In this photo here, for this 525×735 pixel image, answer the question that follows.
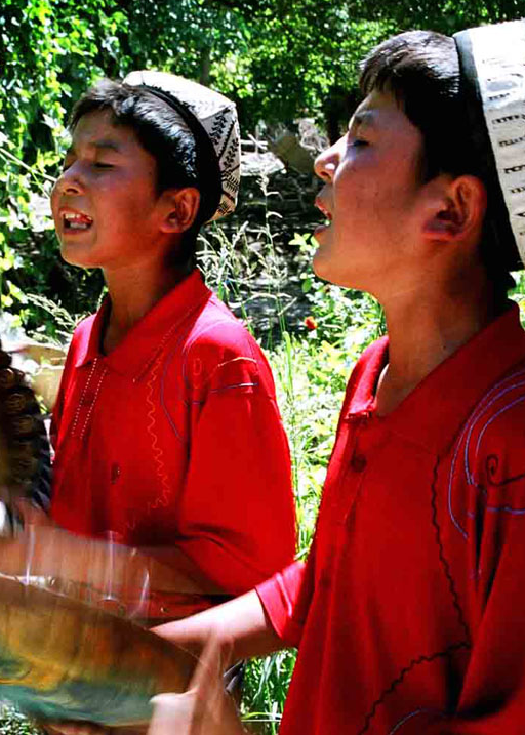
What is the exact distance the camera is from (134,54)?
10.9 meters

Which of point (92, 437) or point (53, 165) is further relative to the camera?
point (53, 165)

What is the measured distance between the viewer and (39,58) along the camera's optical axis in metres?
6.49

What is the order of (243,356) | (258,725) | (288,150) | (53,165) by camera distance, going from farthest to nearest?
(288,150) → (53,165) → (258,725) → (243,356)

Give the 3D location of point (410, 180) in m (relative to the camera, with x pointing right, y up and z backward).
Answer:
(0.17, 0.21, -1.41)

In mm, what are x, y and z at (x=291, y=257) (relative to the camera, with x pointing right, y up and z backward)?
(270, 1013, -11399)

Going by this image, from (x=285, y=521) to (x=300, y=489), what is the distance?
1.73 meters

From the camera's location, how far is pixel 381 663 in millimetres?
1352

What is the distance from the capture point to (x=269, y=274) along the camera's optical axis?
3.82m

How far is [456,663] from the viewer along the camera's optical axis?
4.25 ft

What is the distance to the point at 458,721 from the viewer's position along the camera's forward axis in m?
1.21

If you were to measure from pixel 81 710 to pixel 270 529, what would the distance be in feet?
2.13

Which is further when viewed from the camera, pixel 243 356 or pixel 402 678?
pixel 243 356

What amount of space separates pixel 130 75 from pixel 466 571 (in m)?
1.41

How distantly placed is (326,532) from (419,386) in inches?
8.9

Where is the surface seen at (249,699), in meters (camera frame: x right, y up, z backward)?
(-0.03, -0.85, -3.11)

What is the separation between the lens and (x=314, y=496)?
367 cm

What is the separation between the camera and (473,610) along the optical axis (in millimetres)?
1256

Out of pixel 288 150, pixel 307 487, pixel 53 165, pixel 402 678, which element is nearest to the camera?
pixel 402 678

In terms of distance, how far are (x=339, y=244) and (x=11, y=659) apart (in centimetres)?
60

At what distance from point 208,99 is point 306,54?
49.1 ft

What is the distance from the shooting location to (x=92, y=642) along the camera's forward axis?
1.29m

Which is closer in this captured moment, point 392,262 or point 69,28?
point 392,262
